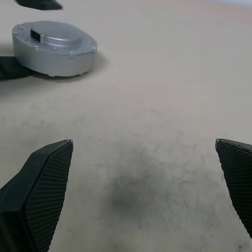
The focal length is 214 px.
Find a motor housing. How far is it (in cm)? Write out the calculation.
Location: (55, 47)
Edge pixels: (13, 44), (95, 54)
Size in pixels = √((95 − 13)² + (54 − 44)²) = 83 px
True size ≈ 8.5 cm
Depth = focal length × true size ÷ size in pixels = 214 × 8.5 ÷ 83 = 21.9 cm
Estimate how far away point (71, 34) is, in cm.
22.7
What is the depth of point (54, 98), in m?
0.21
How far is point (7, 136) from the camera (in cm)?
16.8
